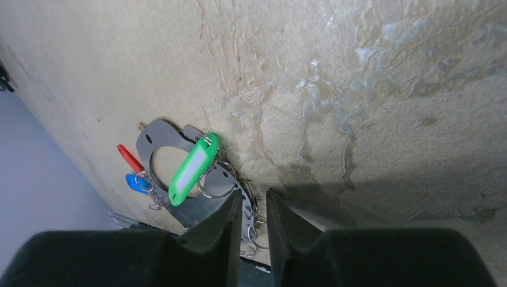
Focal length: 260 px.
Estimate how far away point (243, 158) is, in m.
0.148
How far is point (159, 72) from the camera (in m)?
0.153
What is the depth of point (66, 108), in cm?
35.5
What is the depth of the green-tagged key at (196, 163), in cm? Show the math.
Actual size ≈ 4.9 cm
Endpoints: (171, 202), (215, 135)
Apparent size = √((215 − 171)² + (202 − 135)²) = 80 px
Depth = focal length × actual size / apparent size = 260 × 4.9 / 80 = 15.9 cm
